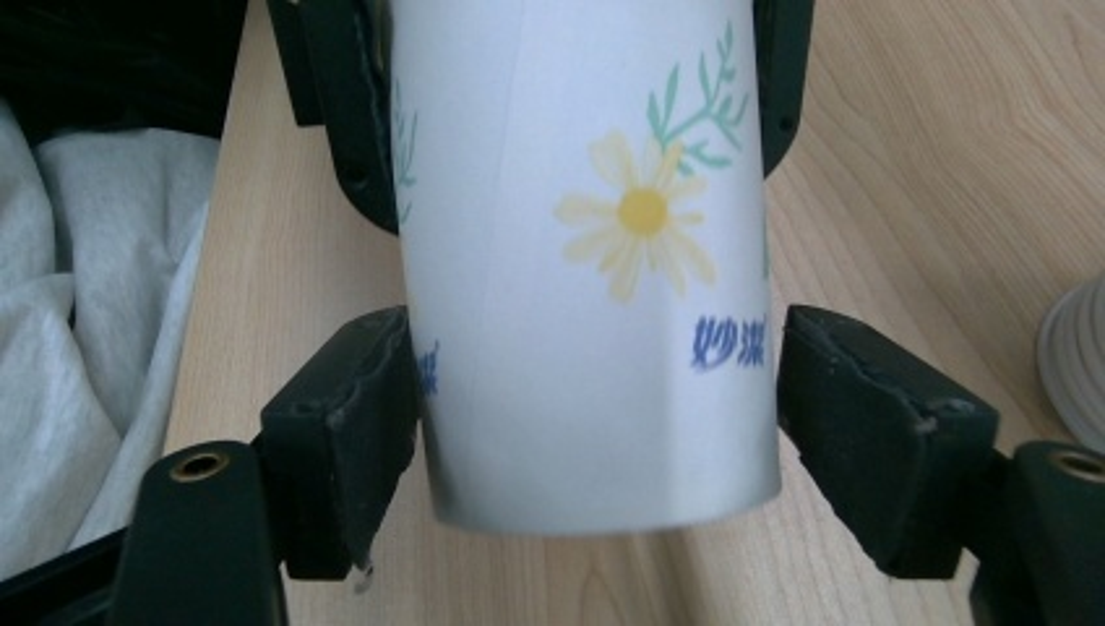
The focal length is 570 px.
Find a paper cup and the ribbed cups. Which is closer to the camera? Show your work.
Paper cup: at (587, 301), depth ≈ 6.4 cm
Ribbed cups: at (1075, 374), depth ≈ 15.0 cm
Depths: 6.4 < 15.0
Answer: paper cup
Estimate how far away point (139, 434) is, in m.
0.179
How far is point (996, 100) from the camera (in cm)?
21.0
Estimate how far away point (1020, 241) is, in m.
0.182
